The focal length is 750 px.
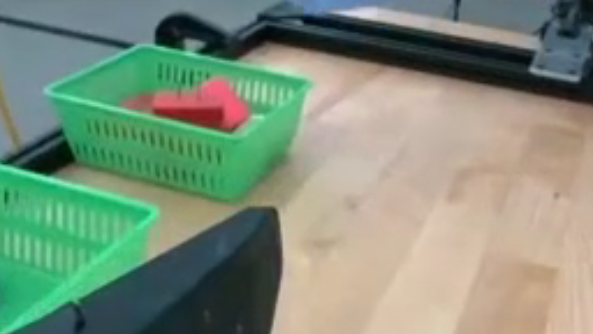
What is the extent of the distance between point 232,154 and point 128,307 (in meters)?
0.42

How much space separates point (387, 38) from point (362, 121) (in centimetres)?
18.7

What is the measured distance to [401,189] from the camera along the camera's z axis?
1.767ft

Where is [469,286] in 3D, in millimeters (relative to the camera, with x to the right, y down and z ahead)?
(102, 71, 441)

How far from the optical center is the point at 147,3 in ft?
11.59

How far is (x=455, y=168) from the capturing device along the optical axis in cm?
56.2

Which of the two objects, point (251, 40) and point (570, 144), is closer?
point (570, 144)

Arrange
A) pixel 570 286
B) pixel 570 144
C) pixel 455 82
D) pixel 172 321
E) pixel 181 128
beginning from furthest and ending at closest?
1. pixel 455 82
2. pixel 570 144
3. pixel 181 128
4. pixel 570 286
5. pixel 172 321

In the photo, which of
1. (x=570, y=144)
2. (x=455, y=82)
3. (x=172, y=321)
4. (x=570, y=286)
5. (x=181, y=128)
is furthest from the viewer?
(x=455, y=82)

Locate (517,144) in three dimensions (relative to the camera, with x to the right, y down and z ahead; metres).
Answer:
(0.181, -0.017, 0.597)

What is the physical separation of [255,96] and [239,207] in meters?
0.11

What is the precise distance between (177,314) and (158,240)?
0.41m

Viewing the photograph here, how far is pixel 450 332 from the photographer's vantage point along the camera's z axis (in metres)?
0.41

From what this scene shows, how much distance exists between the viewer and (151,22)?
3.31 metres

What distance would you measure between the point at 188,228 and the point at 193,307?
41.6 cm

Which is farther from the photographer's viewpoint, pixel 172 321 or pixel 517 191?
pixel 517 191

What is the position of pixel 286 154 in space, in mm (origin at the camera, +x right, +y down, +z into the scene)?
(-5, -10, 575)

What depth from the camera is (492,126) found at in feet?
2.06

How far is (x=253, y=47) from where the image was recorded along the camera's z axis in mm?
772

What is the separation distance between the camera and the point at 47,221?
0.44 meters

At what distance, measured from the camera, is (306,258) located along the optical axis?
468mm

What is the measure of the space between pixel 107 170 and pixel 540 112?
36.2 cm
